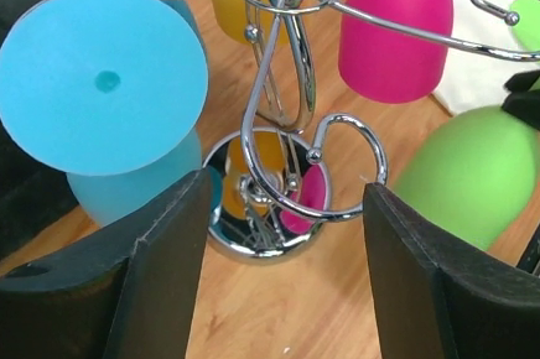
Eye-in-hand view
What forward distance along the gripper's pointing direction separates the fingertips from the disc at pixel column 102, row 73 (cm)? Answer: Moving straight along its axis, the tool tip reaches the level of the disc at pixel column 102, row 73 after 4.8 centimetres.
In image terms, is the disc at pixel column 102, row 73 left of the end effector? Yes or no? Answer: Yes
